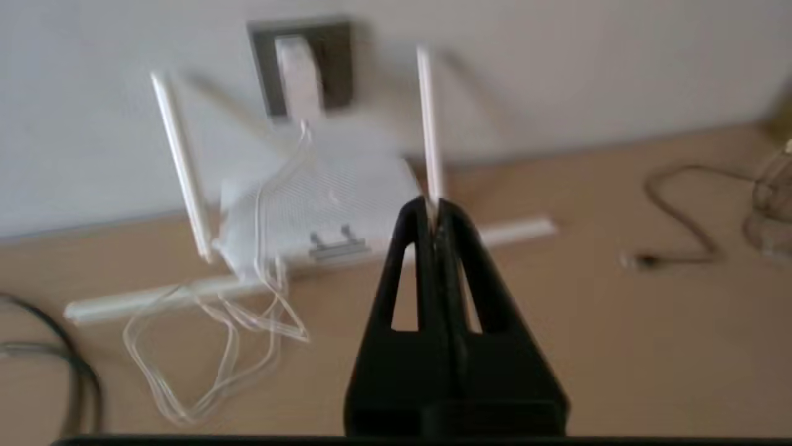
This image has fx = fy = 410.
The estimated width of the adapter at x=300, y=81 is 1.3 inches.
